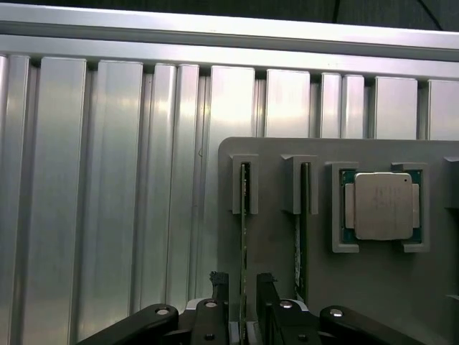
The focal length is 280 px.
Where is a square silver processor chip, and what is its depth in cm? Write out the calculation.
Position in the image: (383, 195)
Edge pixels: (383, 172), (383, 239)
Apparent size = 239 - 172 = 67 px
Physical size ≈ 4.3 cm
Distance from the camera = focal length × physical size / apparent size = 280 × 4.3 / 67 = 18.0 cm
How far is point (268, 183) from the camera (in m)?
0.191
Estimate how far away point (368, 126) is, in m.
0.203
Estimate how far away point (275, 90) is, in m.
0.200
